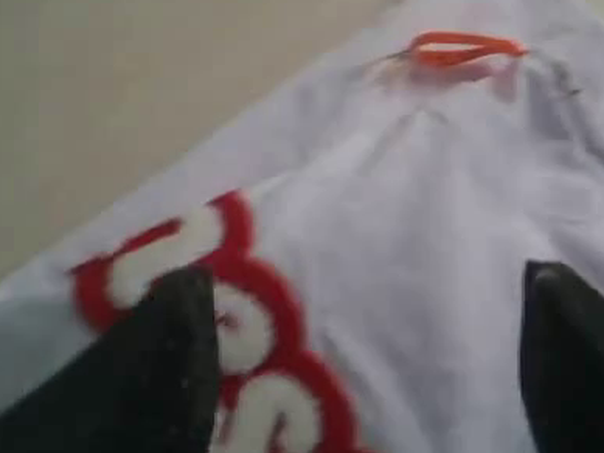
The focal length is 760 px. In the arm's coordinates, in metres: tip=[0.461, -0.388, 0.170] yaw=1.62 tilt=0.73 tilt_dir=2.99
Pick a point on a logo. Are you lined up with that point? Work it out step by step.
Logo: at (274, 376)
Going straight down, the gripper lands at: (276, 367)
Offset right in the image: about 0.000 m
Offset up in the image: about -0.003 m
Image right, in the arm's axes = (cos(yaw), sin(yaw)) = (cos(1.62), sin(1.62)) = (-0.049, 0.999)
Image up, in the arm's axes = (-sin(yaw), cos(yaw)) = (-0.999, -0.049)
Move = offset right * image right + offset up * image up = 0.000 * (-0.049, 0.999) + (-0.003) * (-0.999, -0.049) = (0.003, 0.000) m
Goal = tip + move = (0.461, -0.388) + (0.003, 0.000) = (0.464, -0.388) m
Distance to move = sqrt(0.003^2 + 0.000^2) = 0.003 m
Lined up (within 0.02 m)? 0.003 < 0.02, so yes
